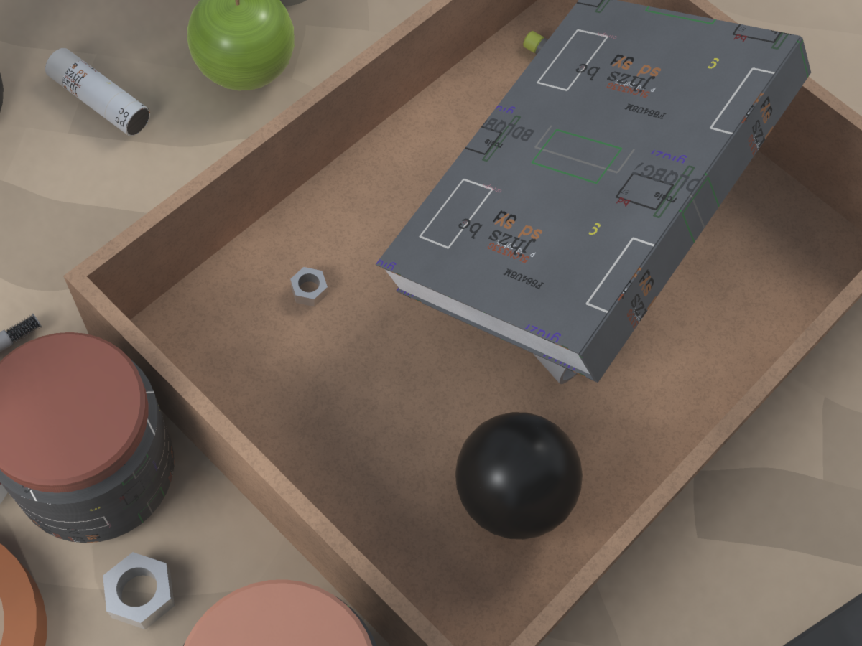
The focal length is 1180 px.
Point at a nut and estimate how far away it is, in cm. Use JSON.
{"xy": [307, 277], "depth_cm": 69.6}
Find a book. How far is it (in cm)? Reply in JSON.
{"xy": [595, 177], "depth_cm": 60.2}
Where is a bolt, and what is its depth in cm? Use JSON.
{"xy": [18, 331], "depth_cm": 66.5}
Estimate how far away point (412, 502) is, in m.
0.65
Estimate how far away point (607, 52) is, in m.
0.65
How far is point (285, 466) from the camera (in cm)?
65.0
